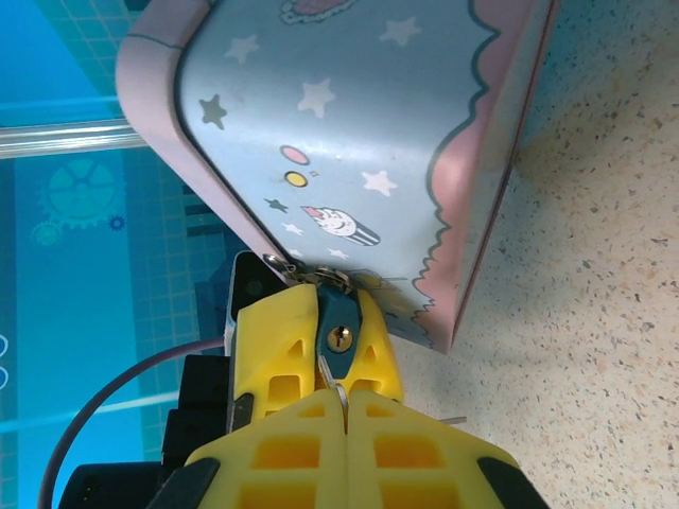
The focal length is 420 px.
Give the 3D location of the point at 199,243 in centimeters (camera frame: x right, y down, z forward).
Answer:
(-26.4, -2.9, 77.5)

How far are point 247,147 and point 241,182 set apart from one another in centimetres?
1.7

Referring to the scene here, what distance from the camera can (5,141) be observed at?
28.98 inches

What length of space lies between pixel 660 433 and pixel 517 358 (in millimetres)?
100

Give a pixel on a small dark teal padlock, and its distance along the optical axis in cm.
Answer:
(340,317), 12.4 cm

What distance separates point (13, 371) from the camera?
0.678 metres

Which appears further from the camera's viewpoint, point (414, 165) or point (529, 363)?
point (529, 363)

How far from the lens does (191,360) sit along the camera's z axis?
0.616 ft

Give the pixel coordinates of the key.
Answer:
(342, 393)

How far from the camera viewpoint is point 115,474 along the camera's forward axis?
0.210 metres

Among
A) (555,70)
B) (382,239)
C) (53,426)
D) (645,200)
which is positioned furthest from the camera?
(53,426)

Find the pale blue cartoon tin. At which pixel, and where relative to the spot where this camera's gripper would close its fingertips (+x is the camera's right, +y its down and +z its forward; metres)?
(360, 127), offset (0.002, -0.057, -0.022)

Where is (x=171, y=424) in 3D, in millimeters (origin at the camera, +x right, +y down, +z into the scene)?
(-69, 68, 169)

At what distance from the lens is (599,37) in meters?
0.171

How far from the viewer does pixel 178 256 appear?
2.510 ft

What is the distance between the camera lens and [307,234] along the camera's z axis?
0.377 ft

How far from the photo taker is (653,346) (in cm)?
16.5

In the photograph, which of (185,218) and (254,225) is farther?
(185,218)

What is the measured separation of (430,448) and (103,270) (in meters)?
0.802

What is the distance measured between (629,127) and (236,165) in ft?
0.518
